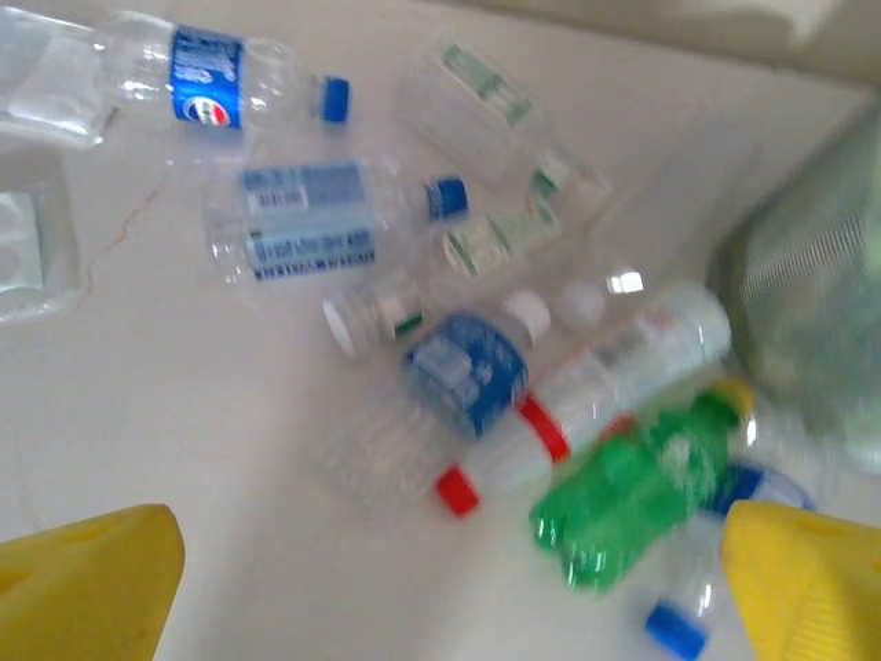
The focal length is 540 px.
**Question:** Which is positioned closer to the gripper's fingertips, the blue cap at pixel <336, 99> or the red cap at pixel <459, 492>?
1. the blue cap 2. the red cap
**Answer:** 2

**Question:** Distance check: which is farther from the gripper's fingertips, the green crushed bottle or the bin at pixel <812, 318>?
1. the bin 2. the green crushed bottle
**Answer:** 1

